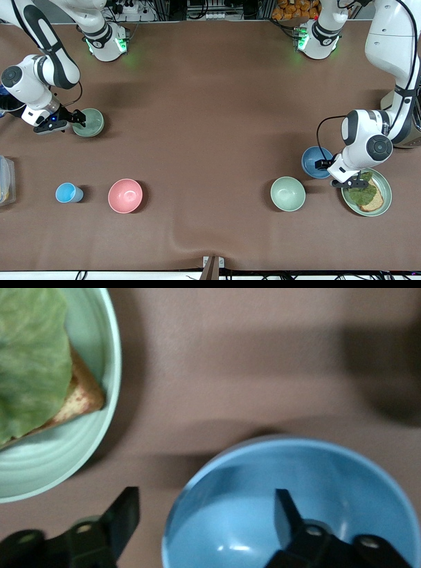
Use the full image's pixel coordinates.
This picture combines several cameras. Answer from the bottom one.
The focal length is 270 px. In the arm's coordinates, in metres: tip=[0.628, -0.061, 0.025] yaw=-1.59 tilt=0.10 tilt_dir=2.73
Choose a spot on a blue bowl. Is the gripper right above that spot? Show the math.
Blue bowl: at (332, 478)
Where the gripper would land: (209, 492)
Gap right in the image ≈ 0.082 m
Gap up in the image ≈ 0.009 m
Image right, in the arm's axes = (cos(yaw), sin(yaw)) = (cos(-1.59), sin(-1.59)) = (-0.019, -1.000)
Image up, in the arm's axes = (-sin(yaw), cos(yaw)) = (1.000, -0.019)
Move = gap right · image right + gap up · image up = 0.082 · (-0.019, -1.000) + 0.009 · (1.000, -0.019) = (0.007, -0.082) m
New position = tip + move = (0.628, -0.061) + (0.007, -0.082) = (0.635, -0.143) m
Distance to move = √(0.007² + (-0.082)²) = 0.082 m
Lined up (within 0.02 m)? 0.082 ≥ 0.02, so no
